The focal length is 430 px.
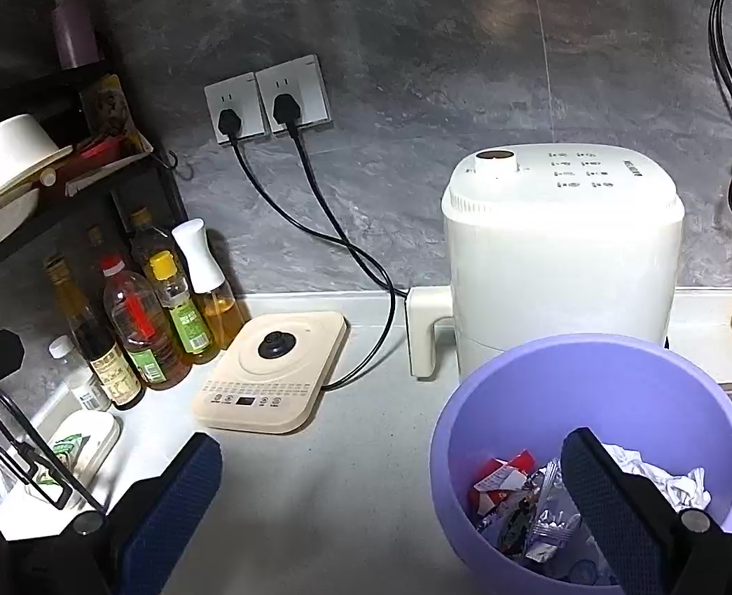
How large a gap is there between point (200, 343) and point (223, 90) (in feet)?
1.233

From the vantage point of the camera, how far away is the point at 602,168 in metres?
0.314

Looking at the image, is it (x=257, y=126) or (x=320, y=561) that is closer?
(x=320, y=561)

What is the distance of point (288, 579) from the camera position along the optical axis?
1.067 feet

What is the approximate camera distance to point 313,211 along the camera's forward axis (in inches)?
22.92

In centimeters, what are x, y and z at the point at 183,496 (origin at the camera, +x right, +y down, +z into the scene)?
(-4.3, 4.6, 8.6)

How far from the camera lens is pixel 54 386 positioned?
1.833 ft

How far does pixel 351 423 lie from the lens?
0.484 m

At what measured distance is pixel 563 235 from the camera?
26.6cm

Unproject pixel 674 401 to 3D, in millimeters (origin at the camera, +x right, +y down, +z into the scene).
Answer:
(212, 71, 235)

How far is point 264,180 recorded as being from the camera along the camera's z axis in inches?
22.74

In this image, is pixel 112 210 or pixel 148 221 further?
pixel 112 210

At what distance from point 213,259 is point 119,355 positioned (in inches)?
8.74

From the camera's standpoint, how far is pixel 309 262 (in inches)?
24.86

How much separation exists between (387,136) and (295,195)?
0.158 m

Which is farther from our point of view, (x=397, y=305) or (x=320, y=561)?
(x=397, y=305)

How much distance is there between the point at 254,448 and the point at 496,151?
16.40 inches

